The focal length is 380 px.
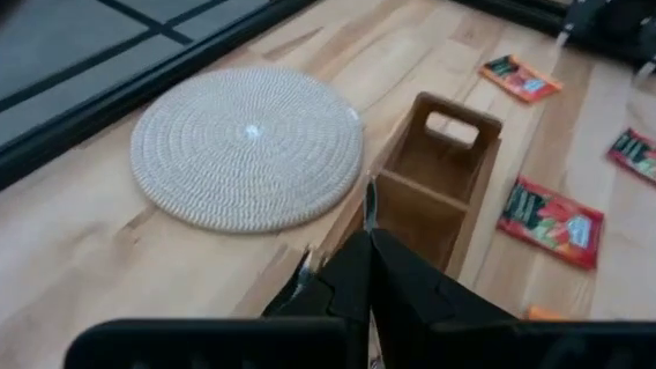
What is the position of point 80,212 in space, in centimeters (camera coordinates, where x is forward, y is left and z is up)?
(27.3, 17.9, -2.0)

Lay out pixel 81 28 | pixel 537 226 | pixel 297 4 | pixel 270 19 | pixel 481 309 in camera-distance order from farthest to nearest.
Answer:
pixel 81 28
pixel 297 4
pixel 270 19
pixel 537 226
pixel 481 309

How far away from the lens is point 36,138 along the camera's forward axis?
29.5 centimetres

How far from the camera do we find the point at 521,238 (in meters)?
0.286

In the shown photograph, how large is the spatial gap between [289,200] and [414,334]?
0.226m

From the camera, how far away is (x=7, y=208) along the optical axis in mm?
270

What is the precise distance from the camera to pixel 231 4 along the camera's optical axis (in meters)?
2.076

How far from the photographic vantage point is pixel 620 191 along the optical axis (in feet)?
1.074

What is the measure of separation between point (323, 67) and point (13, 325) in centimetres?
33.5

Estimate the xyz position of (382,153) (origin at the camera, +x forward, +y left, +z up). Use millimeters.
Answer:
(268, -39, 22)

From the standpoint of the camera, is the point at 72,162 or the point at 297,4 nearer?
the point at 72,162

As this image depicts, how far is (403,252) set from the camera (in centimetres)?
8.7

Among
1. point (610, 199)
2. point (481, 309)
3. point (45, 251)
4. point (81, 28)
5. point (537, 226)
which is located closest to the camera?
point (481, 309)

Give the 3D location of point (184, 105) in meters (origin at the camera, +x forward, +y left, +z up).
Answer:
(0.344, 0.131, 0.072)

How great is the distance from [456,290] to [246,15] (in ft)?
1.434

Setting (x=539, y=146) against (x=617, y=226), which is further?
(x=539, y=146)

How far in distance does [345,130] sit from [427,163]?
0.257 ft

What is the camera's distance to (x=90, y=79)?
1596 millimetres

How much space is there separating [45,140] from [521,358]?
35.3cm

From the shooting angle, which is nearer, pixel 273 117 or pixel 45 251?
pixel 45 251

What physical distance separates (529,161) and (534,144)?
1.08 inches

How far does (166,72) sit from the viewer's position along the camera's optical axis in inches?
14.12

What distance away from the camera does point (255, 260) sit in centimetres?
26.0
